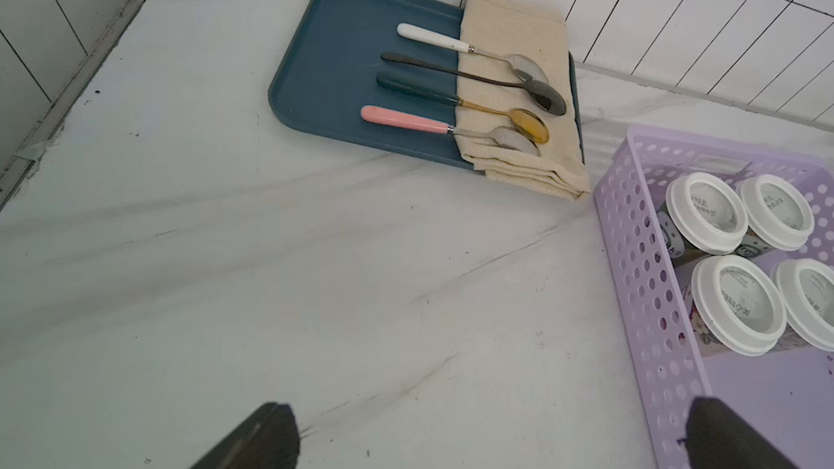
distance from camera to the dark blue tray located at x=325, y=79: 406 millimeters
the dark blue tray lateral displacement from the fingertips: 148 millimeters left
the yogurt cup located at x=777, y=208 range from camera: 391 millimeters
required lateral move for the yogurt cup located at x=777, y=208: right
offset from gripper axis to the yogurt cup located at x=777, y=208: 283 millimeters right, 110 millimeters down
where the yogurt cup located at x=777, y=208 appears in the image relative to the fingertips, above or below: above
